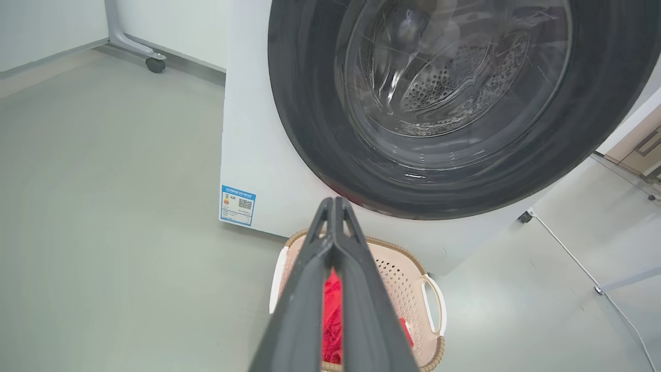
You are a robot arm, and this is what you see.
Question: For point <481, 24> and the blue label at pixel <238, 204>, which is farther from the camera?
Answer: the blue label at pixel <238, 204>

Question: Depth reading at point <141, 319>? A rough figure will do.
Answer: 0.41 metres

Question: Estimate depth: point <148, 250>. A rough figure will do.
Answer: 0.49 metres

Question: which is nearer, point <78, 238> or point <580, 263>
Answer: point <78, 238>

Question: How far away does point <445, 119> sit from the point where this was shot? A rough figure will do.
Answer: 0.42 metres

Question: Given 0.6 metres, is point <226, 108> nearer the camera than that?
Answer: yep

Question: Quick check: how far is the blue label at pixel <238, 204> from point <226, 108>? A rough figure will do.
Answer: 0.22 metres

